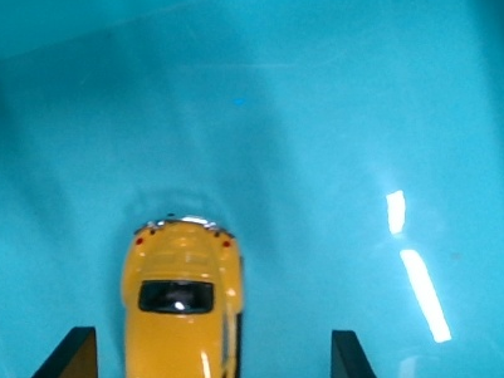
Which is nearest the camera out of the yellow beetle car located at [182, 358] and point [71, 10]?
Point [71, 10]

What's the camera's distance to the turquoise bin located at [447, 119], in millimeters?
Approximately 192 millimeters

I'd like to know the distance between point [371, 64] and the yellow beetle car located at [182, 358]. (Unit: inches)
Approximately 5.2 inches

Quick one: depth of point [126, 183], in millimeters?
Approximately 198 millimeters

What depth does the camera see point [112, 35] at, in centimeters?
Approximately 18.4 centimeters

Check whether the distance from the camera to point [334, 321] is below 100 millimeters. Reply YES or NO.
NO

